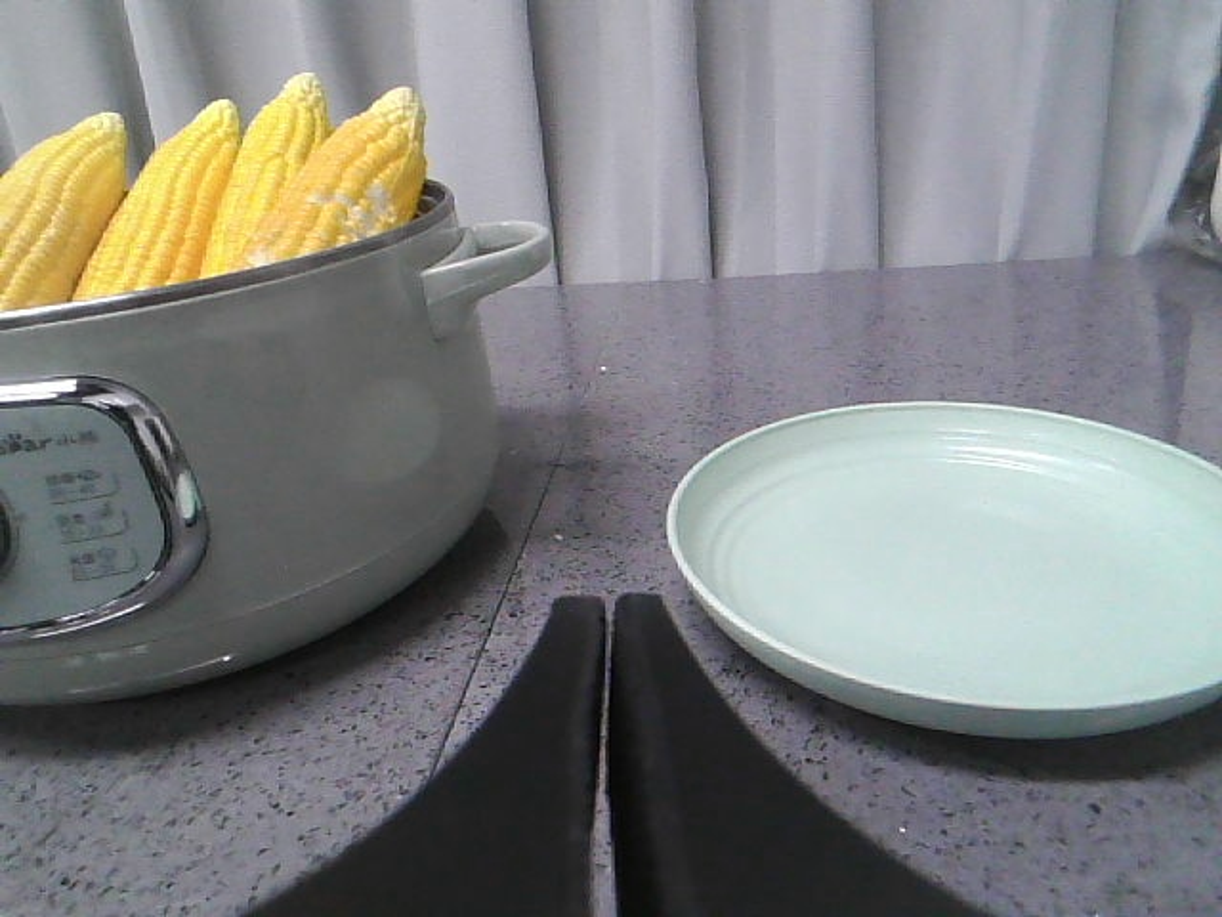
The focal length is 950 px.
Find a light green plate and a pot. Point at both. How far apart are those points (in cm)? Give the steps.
Light green plate: at (961, 568), depth ≈ 33.2 cm
Pot: at (243, 453), depth ≈ 27.2 cm
Difference in the image plane ≈ 23.0 cm
Depth difference = 33.2 − 27.2 = 6.0 cm
Total distance = √(difference in the image plane² + depth difference²) = √(23.0² + 6.0²) = 23.8 cm
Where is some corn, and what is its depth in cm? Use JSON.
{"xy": [155, 239], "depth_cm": 38.5}
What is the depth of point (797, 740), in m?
0.269
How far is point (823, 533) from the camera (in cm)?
35.9
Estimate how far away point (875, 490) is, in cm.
38.4
